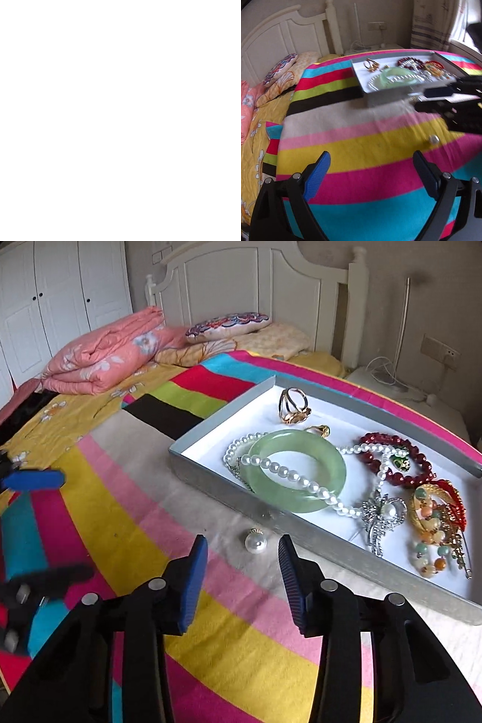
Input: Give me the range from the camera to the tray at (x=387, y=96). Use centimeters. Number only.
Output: 18.2
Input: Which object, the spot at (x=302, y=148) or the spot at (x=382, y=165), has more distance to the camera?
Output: spot at (x=302, y=148)
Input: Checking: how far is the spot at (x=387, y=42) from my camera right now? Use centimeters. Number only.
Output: 90.8
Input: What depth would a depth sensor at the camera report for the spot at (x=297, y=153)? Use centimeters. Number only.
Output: 16.1
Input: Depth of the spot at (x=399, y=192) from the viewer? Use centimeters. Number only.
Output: 10.7
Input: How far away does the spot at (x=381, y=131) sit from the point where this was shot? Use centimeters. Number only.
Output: 16.2
